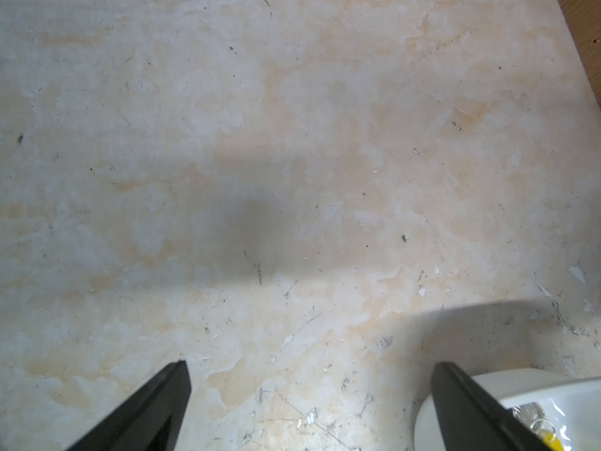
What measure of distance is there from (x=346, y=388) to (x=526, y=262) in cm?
19.8

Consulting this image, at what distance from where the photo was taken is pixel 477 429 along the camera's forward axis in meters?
0.068

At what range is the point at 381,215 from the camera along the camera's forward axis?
0.754 feet

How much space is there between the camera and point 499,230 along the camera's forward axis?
0.234 meters

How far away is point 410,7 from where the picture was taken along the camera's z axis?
0.898 ft

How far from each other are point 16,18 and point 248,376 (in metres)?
0.344

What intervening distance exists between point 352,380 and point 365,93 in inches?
9.49

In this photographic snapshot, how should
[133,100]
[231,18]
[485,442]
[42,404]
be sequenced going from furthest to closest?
1. [231,18]
2. [133,100]
3. [42,404]
4. [485,442]

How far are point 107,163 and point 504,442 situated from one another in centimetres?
27.9

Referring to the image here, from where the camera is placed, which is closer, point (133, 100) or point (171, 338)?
point (171, 338)

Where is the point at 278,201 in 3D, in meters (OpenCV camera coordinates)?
(-0.018, -0.019, 0.227)

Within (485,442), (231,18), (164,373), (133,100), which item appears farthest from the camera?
(231,18)

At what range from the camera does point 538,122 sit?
0.847 ft

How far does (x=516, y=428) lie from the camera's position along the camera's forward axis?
5.9 cm

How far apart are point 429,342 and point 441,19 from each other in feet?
1.022

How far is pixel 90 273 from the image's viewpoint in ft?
0.682

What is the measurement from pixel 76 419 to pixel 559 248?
42.0 centimetres

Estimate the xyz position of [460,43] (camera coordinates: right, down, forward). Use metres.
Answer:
(0.172, -0.183, 0.269)

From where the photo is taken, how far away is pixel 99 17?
24.8 centimetres

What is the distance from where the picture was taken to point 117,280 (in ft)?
0.683

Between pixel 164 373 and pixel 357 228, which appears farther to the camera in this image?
pixel 357 228

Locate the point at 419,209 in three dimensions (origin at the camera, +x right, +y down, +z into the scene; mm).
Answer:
(110, -13, 233)

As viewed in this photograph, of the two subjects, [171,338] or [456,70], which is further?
[456,70]
